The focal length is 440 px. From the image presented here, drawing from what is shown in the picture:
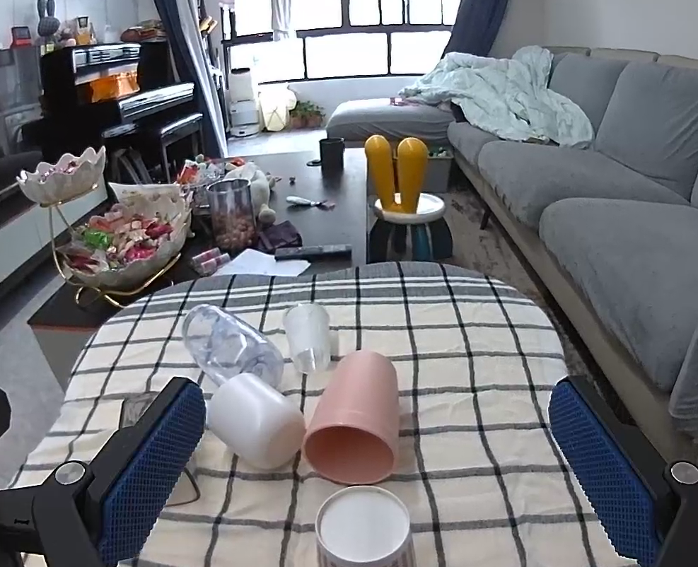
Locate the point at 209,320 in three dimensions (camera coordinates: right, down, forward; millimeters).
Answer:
(-143, 39, 433)

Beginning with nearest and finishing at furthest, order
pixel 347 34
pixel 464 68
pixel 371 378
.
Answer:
pixel 371 378, pixel 464 68, pixel 347 34

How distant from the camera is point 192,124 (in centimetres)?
295.3

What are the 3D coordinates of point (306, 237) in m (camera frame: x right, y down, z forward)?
(-0.096, -0.104, 0.981)

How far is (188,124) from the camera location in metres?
2.875

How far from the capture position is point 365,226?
1.028m

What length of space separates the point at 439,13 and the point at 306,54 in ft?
4.937

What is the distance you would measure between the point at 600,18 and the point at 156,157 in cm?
293.2

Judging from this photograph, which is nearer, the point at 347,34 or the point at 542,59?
the point at 542,59

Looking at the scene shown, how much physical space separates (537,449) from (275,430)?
0.741ft

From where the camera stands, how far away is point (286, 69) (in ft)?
14.175

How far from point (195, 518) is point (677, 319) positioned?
2.478 feet

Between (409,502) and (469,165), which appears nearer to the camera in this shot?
(409,502)

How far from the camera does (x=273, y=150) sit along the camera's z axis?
3.607 metres

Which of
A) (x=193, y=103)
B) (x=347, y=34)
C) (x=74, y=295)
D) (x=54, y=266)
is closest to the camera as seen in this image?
(x=74, y=295)

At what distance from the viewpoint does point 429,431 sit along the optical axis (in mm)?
378

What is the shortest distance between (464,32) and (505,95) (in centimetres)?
114.7

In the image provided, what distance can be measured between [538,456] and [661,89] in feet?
5.547

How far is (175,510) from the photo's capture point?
0.308 meters

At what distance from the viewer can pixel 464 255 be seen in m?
1.724

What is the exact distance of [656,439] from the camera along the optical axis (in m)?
0.644

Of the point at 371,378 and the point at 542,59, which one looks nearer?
the point at 371,378

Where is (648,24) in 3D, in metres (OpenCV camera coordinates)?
(1.495, -1.292, 1.510)
